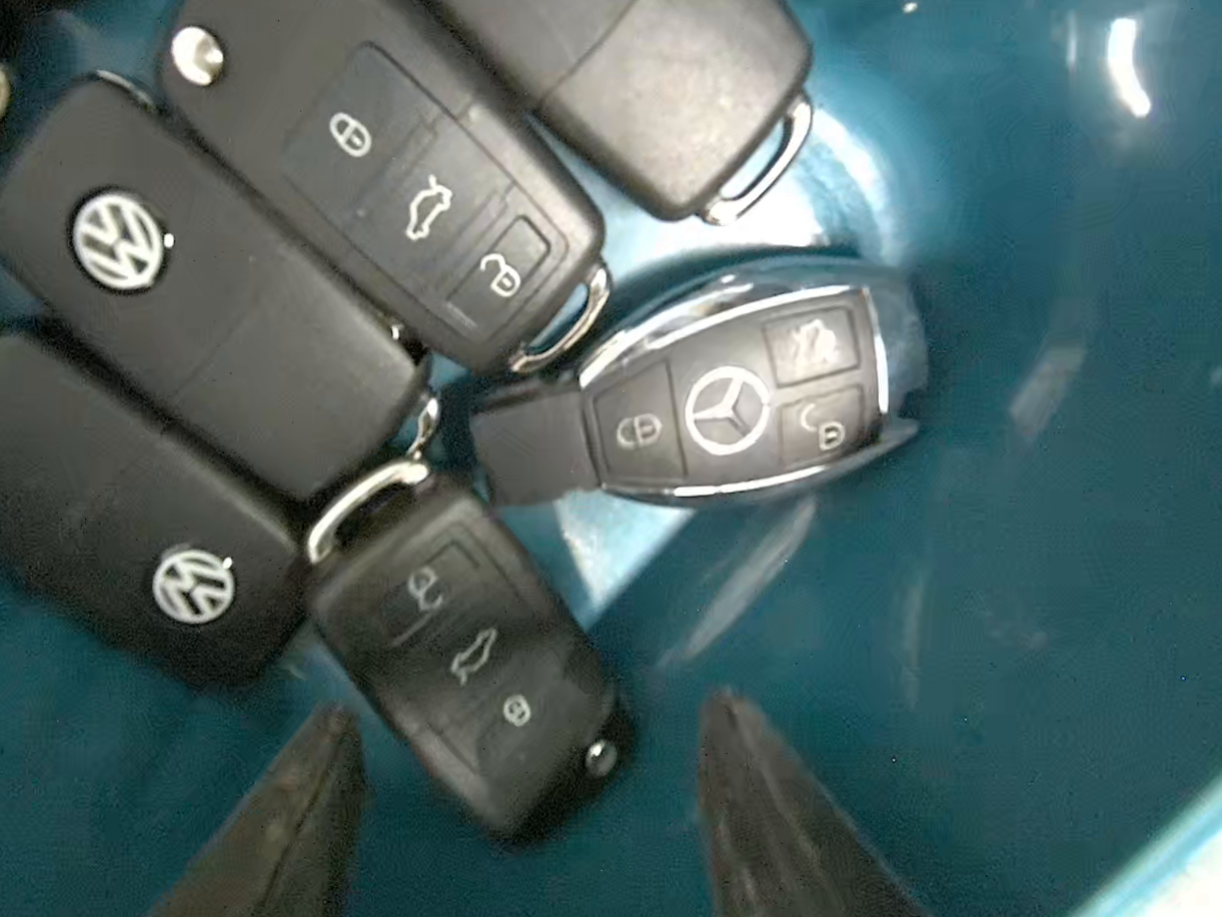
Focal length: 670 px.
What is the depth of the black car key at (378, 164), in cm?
9.1
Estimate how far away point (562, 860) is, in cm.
11.4
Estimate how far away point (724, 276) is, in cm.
10.5
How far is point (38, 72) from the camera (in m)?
0.100
